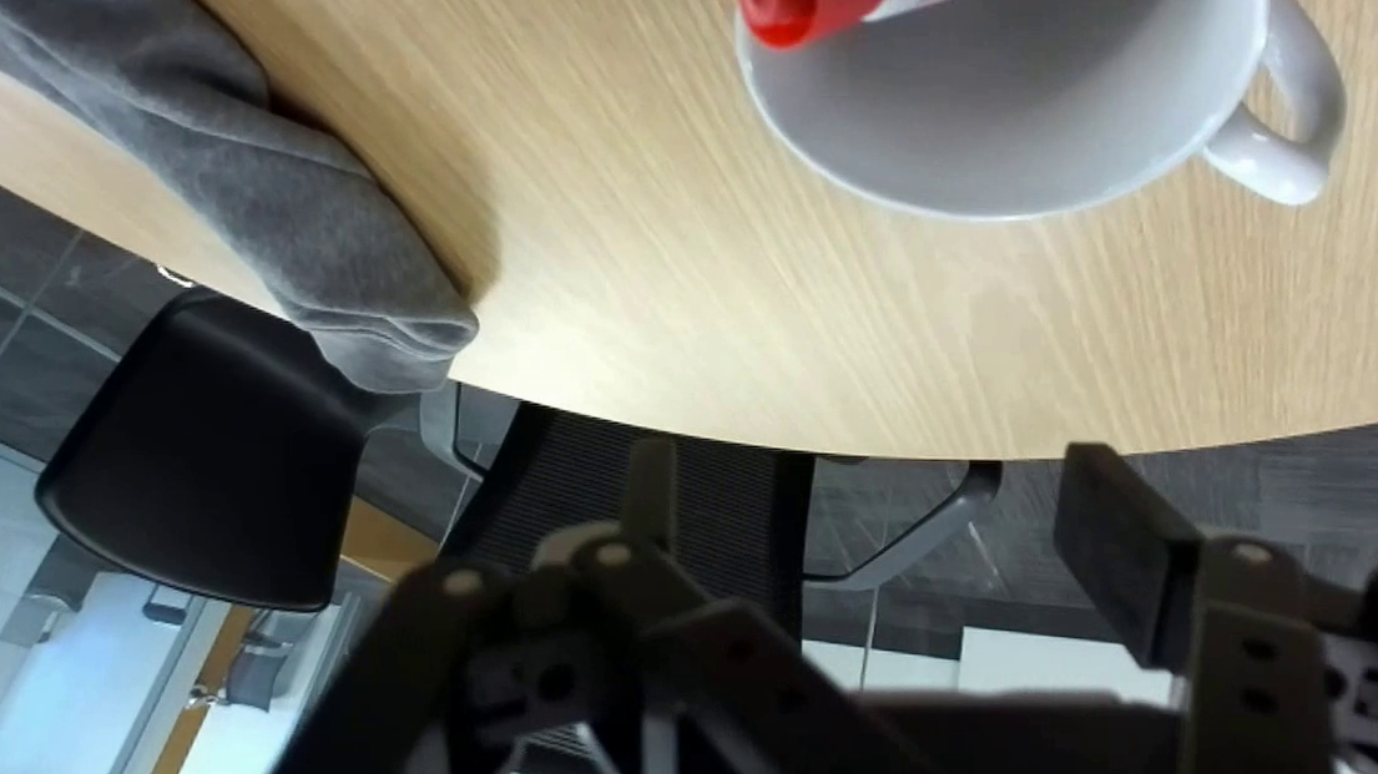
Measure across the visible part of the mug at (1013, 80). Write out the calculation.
Physical span ~ 12.2 cm
Endpoints: (751, 94), (1336, 63)
Span in the image = sqrt((1336 - 751)**2 + (94 - 63)**2) = 586 px
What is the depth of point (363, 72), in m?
0.354
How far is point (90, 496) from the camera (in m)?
1.181
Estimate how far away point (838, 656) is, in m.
3.310
